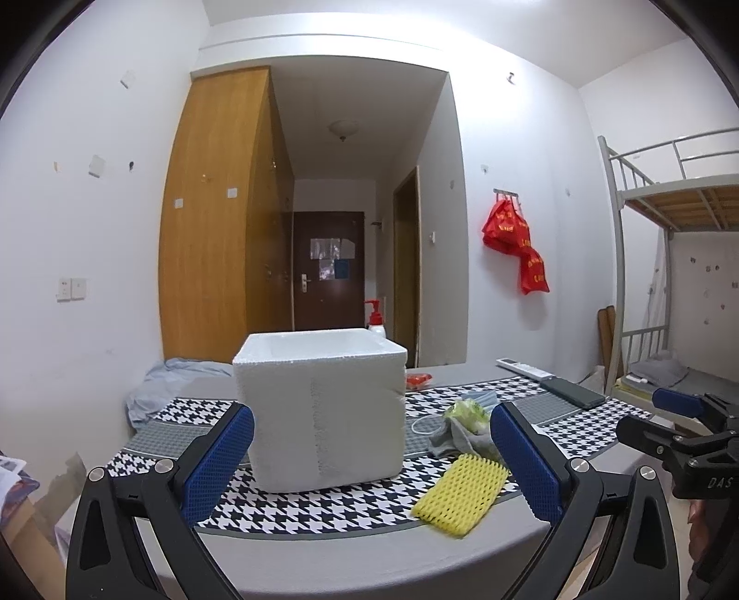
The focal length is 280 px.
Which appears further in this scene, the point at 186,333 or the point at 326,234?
the point at 326,234

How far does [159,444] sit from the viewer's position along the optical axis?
32.4 centimetres

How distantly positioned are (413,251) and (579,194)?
182.4 cm

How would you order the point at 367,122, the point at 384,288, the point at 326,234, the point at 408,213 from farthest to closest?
the point at 326,234 → the point at 384,288 → the point at 408,213 → the point at 367,122

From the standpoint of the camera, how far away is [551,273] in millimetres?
1676

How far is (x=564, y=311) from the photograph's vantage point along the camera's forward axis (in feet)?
5.694

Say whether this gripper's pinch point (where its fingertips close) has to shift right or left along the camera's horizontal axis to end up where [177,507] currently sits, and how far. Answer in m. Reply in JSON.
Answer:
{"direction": "left", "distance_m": 0.050}

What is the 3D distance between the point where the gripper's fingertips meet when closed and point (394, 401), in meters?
0.175

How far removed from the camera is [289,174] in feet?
10.041

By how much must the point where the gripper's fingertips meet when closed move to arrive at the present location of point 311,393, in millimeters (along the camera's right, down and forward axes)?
(-58, 35, 135)

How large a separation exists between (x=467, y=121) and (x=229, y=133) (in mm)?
1520

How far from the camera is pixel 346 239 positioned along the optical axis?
4008mm

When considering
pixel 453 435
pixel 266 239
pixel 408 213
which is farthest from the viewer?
pixel 408 213

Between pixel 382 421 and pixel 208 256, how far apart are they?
1.523 m

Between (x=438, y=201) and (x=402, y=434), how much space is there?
76.60 inches

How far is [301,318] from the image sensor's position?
4.019 meters

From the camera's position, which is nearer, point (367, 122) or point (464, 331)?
point (464, 331)

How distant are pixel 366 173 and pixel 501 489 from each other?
413.2 centimetres

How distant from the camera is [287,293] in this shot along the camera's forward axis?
342.1cm

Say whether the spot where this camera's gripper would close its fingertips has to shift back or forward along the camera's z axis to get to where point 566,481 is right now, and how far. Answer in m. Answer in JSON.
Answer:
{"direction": "back", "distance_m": 0.074}

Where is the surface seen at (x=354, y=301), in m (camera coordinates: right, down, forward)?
(-0.255, -0.294, 4.135)

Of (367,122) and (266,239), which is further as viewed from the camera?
(367,122)

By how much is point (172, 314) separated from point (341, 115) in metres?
2.186

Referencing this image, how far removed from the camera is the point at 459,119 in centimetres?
144.0

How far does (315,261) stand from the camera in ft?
13.007

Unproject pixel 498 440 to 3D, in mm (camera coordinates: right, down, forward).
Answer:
(50, 47, 98)

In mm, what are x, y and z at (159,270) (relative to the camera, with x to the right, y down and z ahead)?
(-1277, -305, 1337)
